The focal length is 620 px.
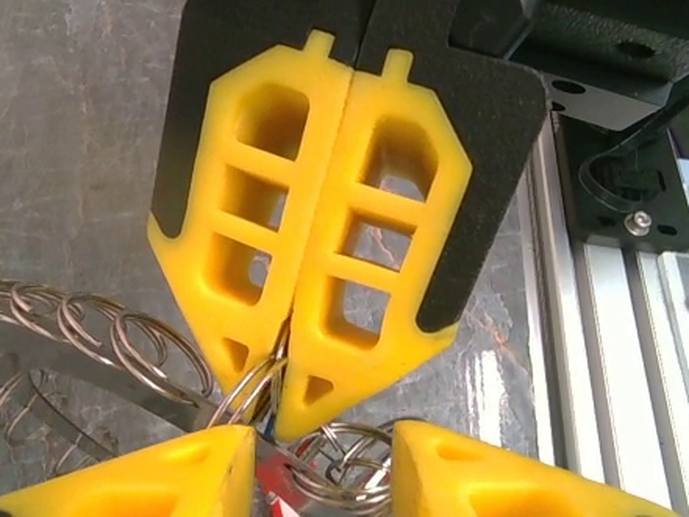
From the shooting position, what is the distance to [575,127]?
0.370m

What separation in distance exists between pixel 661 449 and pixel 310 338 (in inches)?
10.14

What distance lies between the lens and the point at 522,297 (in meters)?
0.321

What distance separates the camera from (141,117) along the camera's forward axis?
13.47 inches

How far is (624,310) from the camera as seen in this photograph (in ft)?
1.074

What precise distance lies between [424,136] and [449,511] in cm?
4.7

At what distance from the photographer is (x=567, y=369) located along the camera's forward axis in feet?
1.007

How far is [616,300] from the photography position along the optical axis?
329 millimetres

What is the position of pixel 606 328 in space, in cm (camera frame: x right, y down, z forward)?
(13.3, 3.5, 32.0)

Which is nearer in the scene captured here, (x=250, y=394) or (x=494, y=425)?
(x=250, y=394)

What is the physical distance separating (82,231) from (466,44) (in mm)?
266

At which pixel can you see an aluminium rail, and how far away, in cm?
(631,299), 33.2 cm

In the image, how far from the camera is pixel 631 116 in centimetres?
12.6

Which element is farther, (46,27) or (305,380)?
(46,27)

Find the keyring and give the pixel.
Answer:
(352,483)

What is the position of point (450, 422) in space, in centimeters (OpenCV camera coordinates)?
(4.7, 7.3, 28.3)

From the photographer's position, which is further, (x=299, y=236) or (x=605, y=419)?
(x=605, y=419)

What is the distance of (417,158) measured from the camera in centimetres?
9.4

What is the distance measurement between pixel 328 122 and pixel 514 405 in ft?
0.778
